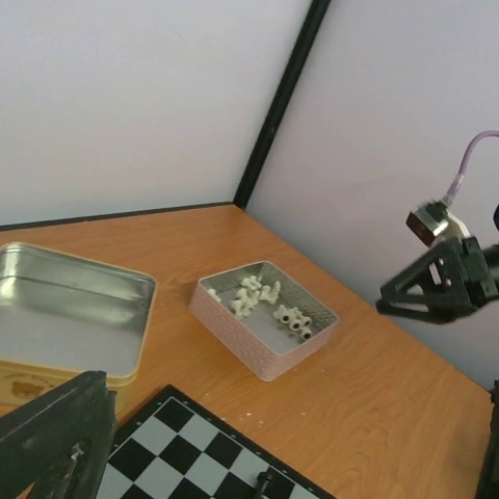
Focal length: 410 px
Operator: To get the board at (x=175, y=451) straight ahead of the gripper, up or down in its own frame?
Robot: down
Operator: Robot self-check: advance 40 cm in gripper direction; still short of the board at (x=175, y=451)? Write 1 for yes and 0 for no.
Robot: 0
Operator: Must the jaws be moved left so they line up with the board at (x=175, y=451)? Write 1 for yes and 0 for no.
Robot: 1
